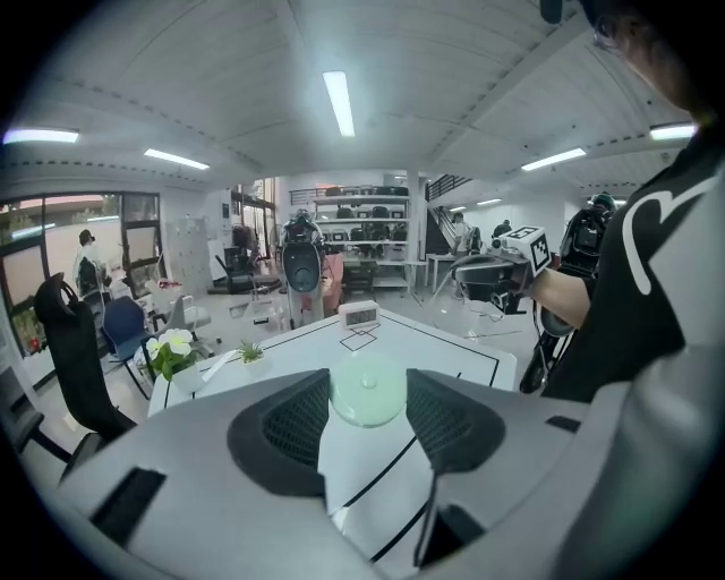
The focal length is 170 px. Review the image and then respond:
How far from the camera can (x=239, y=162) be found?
241.5 cm

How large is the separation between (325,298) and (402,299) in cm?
161.6

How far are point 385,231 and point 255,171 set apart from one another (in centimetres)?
320.5

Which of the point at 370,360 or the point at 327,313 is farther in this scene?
the point at 327,313

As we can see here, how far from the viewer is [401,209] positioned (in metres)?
3.278

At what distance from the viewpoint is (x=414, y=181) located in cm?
315.4

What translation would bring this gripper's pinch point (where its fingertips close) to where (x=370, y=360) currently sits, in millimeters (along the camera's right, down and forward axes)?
(-5, -7, -4)

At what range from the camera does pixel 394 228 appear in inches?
128.43

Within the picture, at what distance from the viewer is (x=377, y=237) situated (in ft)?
10.725

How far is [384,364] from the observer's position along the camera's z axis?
105mm

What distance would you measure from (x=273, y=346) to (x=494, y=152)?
413.0cm

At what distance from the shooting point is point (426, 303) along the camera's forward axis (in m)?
3.005

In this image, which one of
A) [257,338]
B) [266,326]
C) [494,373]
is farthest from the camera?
[266,326]

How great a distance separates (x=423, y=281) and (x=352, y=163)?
3103 mm

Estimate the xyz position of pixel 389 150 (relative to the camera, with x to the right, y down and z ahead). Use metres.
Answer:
(0.454, -2.736, 2.812)

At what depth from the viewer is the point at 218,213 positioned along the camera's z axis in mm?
3693

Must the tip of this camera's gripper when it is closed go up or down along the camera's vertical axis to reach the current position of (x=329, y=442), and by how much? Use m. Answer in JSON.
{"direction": "down", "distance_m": 0.195}

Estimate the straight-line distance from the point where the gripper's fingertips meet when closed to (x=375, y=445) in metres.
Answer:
0.223

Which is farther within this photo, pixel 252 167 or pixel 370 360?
pixel 252 167

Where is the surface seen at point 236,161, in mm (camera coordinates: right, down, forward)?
(-2453, -2419, 2322)

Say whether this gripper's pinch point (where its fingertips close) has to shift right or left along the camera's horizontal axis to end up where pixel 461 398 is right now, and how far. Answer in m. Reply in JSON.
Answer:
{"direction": "right", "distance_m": 0.032}

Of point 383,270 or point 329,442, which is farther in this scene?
point 383,270

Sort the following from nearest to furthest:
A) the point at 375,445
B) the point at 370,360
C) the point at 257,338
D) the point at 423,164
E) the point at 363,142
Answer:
the point at 370,360 → the point at 375,445 → the point at 257,338 → the point at 363,142 → the point at 423,164

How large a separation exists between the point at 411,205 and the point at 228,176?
415.6 cm

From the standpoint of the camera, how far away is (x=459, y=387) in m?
0.066

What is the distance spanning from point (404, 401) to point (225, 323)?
9.559 feet

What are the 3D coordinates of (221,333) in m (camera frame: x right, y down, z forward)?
(-1.898, 0.588, 1.824)
